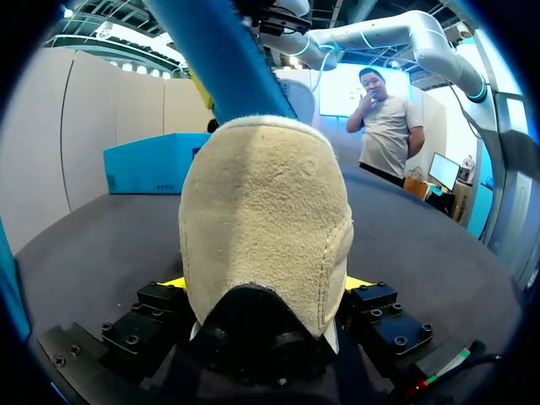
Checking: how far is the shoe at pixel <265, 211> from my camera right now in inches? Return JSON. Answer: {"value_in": 2}
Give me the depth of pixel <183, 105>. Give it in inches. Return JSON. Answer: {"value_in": 80}
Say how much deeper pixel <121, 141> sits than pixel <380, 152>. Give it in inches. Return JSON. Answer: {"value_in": 18}
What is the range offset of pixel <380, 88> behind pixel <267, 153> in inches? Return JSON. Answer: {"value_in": 29}
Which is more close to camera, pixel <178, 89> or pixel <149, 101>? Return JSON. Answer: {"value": "pixel <149, 101>"}
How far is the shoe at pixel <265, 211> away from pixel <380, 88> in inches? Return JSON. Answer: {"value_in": 50}
